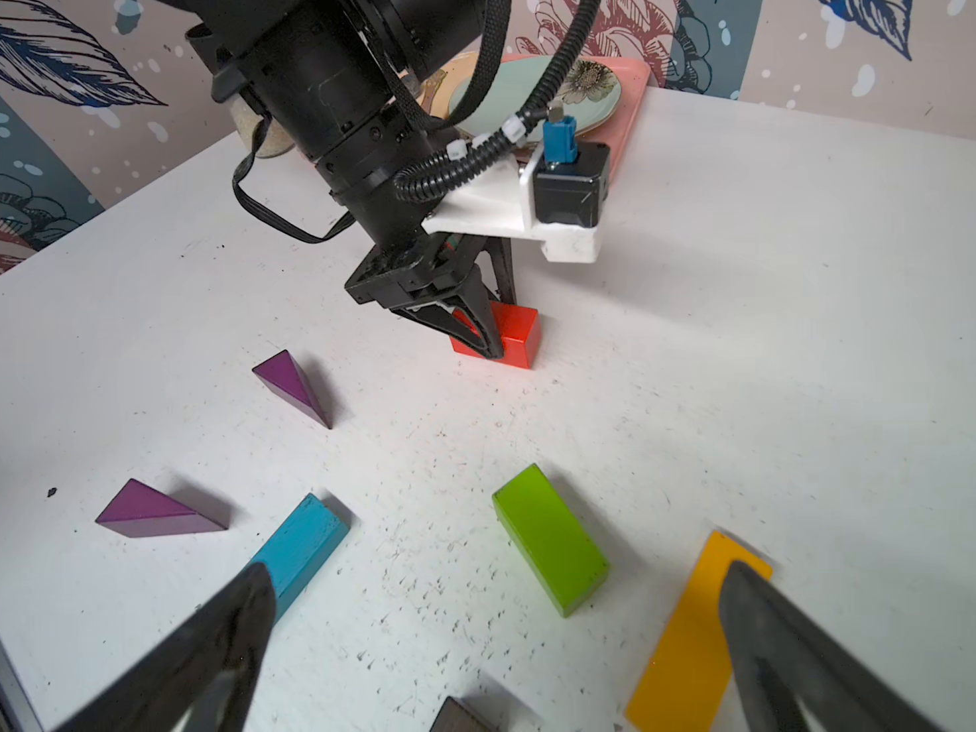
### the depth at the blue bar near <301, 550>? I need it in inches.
Somewhere near 9.7 in.

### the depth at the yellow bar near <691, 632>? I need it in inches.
Somewhere near 8.0 in.

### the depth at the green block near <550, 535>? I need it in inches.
Somewhere near 8.8 in.

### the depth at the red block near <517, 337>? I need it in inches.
Somewhere near 11.5 in.

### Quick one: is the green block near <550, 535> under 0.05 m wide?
Yes.

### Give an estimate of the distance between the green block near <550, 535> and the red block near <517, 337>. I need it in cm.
About 11.5 cm.

